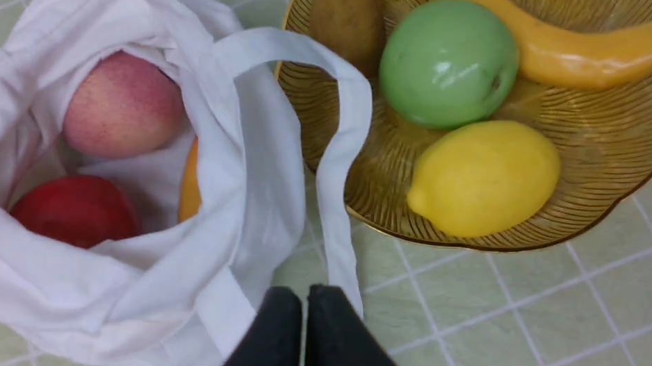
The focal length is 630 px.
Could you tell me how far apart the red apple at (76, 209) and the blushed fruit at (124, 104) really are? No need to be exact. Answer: about 0.07 metres
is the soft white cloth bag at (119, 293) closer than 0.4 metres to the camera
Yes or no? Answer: yes
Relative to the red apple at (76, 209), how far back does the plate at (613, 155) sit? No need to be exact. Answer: about 0.06 metres
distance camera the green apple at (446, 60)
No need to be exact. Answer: about 0.36 metres
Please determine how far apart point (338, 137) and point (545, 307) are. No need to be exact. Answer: about 0.16 metres
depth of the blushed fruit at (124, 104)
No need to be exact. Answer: about 0.37 metres
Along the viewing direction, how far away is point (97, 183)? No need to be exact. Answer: about 0.36 metres
